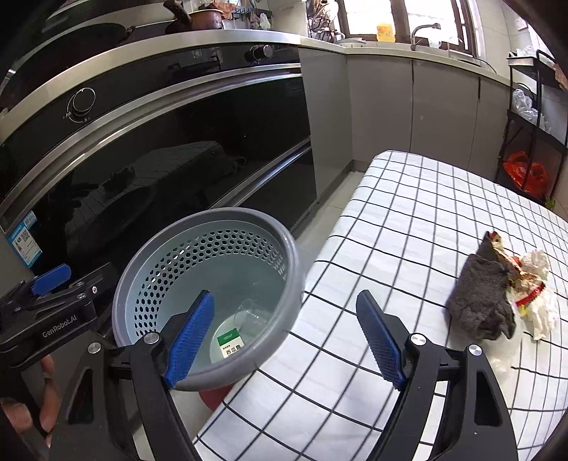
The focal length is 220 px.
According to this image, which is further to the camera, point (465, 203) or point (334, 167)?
point (334, 167)

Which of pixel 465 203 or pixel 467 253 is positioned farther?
pixel 465 203

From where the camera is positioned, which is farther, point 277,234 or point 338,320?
point 277,234

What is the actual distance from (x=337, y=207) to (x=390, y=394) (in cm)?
97.1

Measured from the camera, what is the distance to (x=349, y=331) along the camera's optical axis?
0.19 m

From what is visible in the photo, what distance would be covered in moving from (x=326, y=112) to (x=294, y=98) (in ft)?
0.87

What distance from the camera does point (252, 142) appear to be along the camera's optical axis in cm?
53.8

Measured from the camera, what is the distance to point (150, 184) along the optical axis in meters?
0.35

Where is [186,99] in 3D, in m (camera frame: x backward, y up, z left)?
(-0.336, 0.286, 0.197)

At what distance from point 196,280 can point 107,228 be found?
202 millimetres

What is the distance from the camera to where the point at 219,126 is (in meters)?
0.43

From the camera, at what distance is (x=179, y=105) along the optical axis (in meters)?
0.33

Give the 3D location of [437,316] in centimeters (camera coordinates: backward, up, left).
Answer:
(-17.9, -7.7, -15.9)

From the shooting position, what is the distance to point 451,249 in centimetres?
23.6

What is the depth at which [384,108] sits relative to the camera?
913 millimetres

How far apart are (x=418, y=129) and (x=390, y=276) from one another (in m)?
1.08

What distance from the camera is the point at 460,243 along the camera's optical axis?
0.24 meters
